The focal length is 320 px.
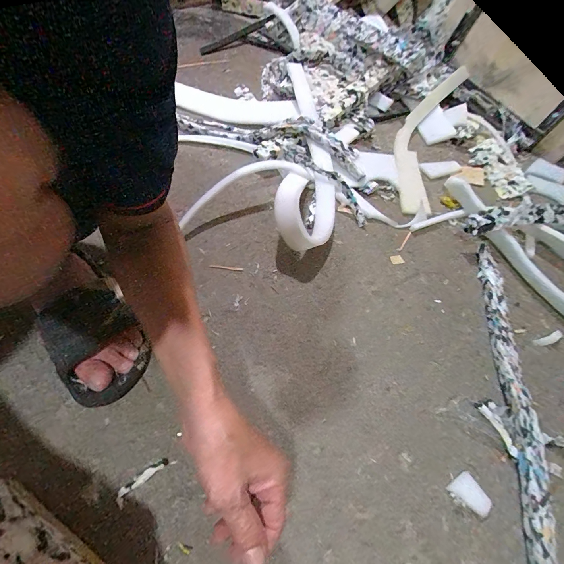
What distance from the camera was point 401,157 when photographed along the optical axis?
737 mm

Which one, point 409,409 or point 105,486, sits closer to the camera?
point 105,486

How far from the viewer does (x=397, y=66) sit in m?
0.756

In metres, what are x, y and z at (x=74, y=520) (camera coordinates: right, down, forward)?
(-0.213, 0.245, 0.324)

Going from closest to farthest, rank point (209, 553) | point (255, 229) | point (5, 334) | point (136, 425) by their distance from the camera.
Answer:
1. point (209, 553)
2. point (136, 425)
3. point (5, 334)
4. point (255, 229)

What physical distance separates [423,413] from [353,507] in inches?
5.65

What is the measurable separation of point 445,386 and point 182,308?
0.357m

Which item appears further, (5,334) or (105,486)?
(5,334)

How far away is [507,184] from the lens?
27.11 inches

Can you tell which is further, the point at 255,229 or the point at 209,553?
the point at 255,229

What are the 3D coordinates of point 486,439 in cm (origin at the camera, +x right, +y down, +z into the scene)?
(25.2, 19.3, 38.9)

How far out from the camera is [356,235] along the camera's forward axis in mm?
579

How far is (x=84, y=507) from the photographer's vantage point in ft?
1.091

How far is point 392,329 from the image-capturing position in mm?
474

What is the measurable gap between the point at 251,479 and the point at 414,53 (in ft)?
2.837

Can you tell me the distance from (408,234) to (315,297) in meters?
0.226

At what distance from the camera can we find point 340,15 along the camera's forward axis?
2.927 feet

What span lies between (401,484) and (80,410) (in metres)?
0.396

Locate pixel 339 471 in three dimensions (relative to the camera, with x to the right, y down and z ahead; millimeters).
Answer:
(67, 219, 364)

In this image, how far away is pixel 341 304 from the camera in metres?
0.497

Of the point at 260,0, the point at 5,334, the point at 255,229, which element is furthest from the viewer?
the point at 260,0

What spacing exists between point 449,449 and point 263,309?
0.986 feet

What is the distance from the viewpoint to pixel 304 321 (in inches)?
18.71
